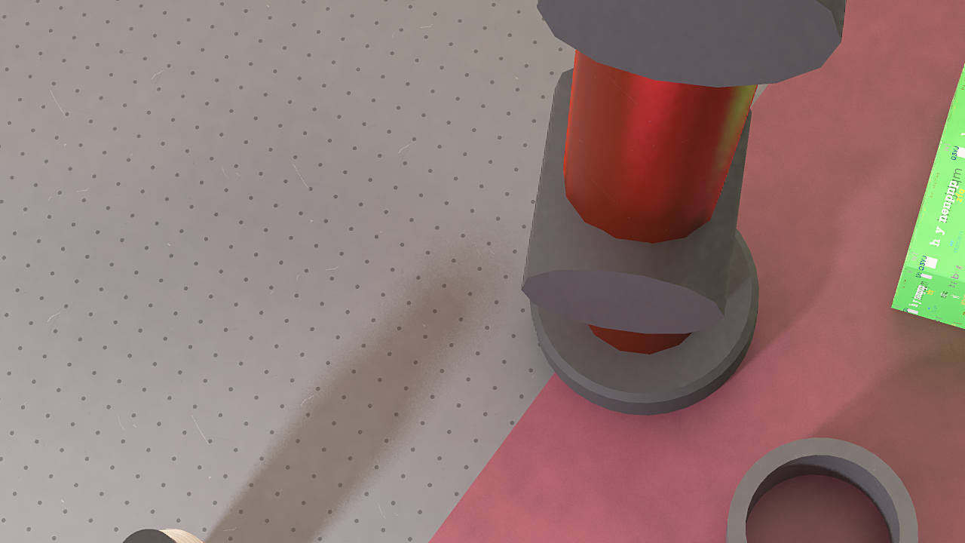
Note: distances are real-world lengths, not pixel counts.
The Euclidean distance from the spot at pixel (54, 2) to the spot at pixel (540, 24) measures 29.0 cm.
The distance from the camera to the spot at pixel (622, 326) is 92.1 cm.
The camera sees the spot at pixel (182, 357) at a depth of 108.2 cm.
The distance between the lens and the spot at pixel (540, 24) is 112.2 cm.
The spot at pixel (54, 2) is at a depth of 115.8 cm.
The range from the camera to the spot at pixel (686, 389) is 101.3 cm.
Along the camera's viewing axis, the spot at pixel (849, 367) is 104.2 cm out.
